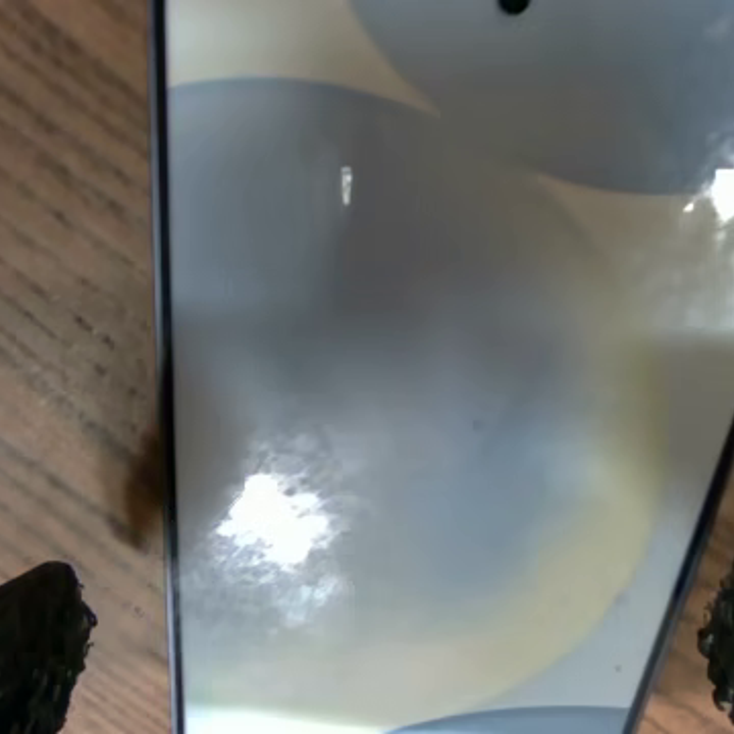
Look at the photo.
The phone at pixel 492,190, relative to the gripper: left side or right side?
That's right.

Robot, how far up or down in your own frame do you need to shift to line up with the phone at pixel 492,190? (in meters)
Move 0.056 m up.

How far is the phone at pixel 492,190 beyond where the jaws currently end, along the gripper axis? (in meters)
0.009 m.

